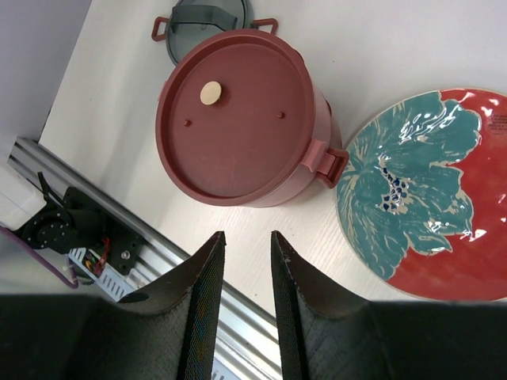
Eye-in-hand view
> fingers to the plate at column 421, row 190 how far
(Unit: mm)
257 millimeters.
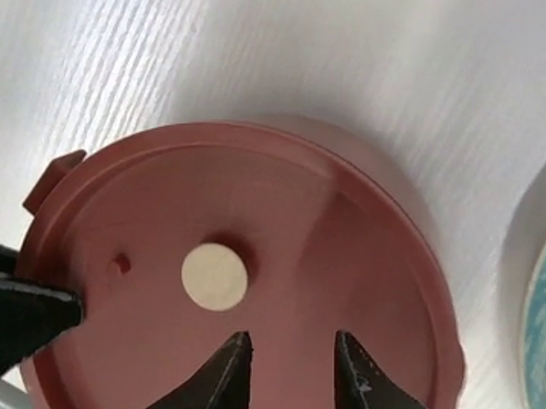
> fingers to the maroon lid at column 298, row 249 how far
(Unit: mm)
37 millimeters.
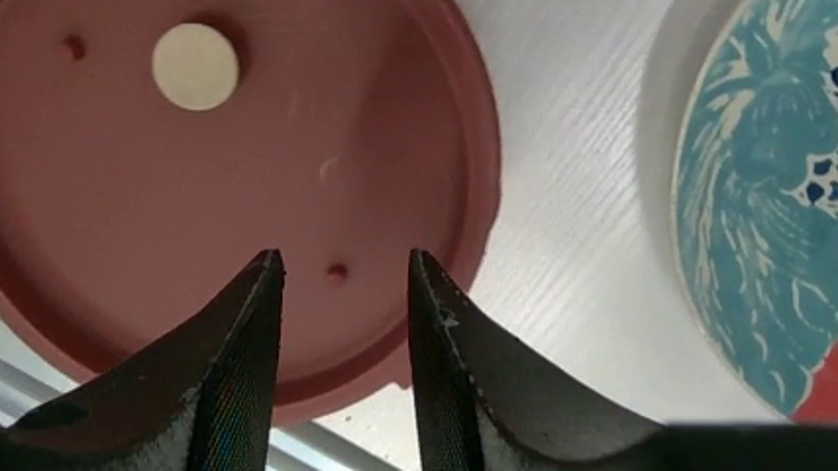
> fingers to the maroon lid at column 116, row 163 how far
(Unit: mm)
79 millimeters.
